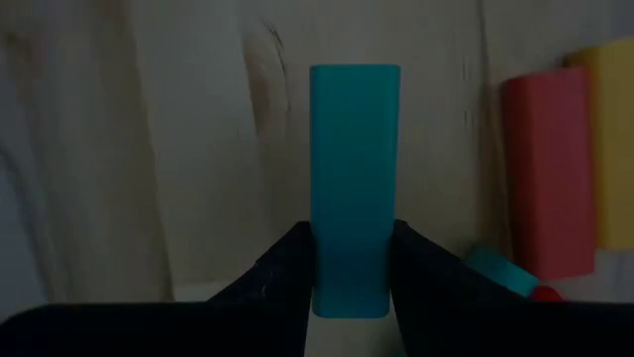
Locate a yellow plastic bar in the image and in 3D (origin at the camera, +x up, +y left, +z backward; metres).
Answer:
[613,140], at (0.015, -0.106, -0.115)

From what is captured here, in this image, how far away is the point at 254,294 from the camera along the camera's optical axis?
0.198ft

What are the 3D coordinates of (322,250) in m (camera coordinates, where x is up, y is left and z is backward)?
(-0.020, -0.001, -0.092)

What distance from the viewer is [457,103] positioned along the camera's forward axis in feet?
0.419

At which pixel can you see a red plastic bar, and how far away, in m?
(547,173), 0.118 m

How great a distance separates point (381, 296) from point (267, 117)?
79mm

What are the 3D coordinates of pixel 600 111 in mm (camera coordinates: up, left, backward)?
(25, -100, -114)

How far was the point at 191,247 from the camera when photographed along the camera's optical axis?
5.36 inches

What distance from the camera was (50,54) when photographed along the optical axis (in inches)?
4.99

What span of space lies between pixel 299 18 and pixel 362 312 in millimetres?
108

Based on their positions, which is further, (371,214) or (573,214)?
(573,214)

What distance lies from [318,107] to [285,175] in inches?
2.04

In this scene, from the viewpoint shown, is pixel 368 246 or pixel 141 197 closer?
pixel 368 246

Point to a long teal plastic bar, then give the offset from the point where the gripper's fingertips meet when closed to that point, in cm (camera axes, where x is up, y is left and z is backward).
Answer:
(356, 178), offset (1.9, 0.1, 2.2)

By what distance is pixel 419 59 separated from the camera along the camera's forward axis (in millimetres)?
126

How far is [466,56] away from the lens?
12.5cm

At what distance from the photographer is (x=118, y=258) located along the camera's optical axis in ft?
0.449

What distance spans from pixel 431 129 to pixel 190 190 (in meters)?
0.101

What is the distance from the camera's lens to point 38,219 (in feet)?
0.441
